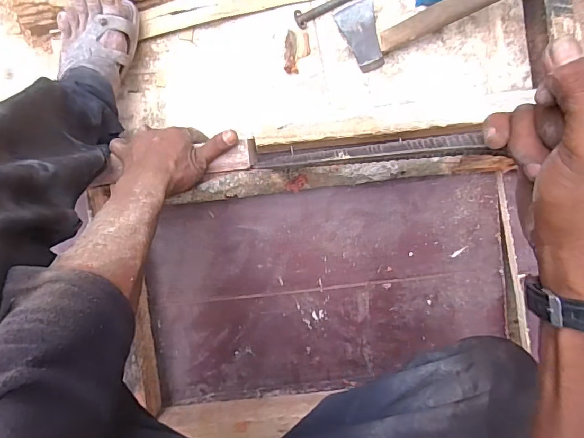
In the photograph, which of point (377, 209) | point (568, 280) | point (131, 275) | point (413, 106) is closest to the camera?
point (568, 280)

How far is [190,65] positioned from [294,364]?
496mm

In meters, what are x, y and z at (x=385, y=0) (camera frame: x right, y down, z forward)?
(0.148, -0.348, 0.626)

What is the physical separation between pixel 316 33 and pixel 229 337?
0.49m

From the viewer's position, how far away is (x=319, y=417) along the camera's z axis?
1.407 feet

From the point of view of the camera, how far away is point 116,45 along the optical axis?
1.877 ft

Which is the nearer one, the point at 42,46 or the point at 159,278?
the point at 159,278

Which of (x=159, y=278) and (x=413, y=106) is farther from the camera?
(x=159, y=278)

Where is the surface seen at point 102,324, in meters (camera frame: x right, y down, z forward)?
(-0.122, 0.067, 0.270)

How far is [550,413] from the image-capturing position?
0.26 meters

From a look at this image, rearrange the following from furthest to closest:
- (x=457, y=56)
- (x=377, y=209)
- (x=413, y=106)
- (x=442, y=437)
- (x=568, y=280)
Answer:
1. (x=457, y=56)
2. (x=377, y=209)
3. (x=413, y=106)
4. (x=442, y=437)
5. (x=568, y=280)

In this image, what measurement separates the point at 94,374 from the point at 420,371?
29.7 cm

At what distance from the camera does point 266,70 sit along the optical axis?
2.120 ft

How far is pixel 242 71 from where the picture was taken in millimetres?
654

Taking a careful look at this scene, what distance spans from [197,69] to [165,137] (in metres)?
0.24

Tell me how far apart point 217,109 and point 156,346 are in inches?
14.82

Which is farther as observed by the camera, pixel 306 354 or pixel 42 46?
pixel 42 46

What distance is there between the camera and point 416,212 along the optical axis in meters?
0.56

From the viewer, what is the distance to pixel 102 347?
267mm

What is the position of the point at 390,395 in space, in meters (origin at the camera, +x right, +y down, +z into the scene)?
(0.096, 0.170, 0.414)

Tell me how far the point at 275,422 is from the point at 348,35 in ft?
1.88

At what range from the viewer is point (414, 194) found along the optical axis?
0.55 m

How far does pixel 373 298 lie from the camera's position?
58.8 centimetres
